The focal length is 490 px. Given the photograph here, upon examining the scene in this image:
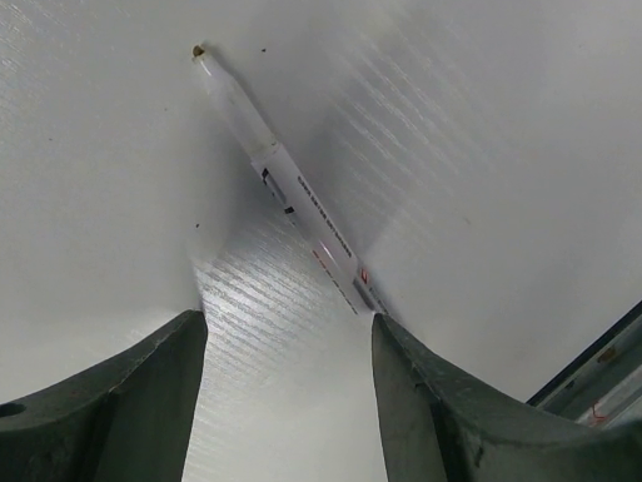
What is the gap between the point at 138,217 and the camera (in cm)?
13.5

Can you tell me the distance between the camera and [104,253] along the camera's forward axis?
0.136 meters

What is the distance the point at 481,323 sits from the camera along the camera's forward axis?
18.6cm

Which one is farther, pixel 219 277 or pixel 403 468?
pixel 219 277

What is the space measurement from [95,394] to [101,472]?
0.043 feet

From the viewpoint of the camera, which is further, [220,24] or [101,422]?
[220,24]

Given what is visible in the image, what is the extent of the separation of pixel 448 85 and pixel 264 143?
2.16 inches

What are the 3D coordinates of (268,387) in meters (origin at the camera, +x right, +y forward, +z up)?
(-0.019, 0.173, -0.053)

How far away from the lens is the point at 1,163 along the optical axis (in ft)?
0.393

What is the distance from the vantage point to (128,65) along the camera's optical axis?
118 millimetres

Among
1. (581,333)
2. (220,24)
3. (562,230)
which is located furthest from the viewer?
(581,333)

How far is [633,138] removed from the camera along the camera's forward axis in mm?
167

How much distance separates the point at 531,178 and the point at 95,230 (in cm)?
13.6

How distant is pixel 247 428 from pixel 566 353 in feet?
0.446

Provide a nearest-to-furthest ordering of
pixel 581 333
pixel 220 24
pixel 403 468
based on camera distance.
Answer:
pixel 403 468 < pixel 220 24 < pixel 581 333

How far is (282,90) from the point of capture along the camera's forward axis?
0.131 m

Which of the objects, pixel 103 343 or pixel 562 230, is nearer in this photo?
pixel 103 343

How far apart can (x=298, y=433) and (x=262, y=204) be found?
0.316 feet

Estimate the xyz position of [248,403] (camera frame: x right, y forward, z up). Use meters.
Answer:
(-0.026, 0.174, -0.059)

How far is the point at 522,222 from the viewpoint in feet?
0.558

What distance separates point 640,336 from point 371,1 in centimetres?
19.3

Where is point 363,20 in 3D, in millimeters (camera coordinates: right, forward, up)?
(11, 128, 57)

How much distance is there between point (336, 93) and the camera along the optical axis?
135 mm
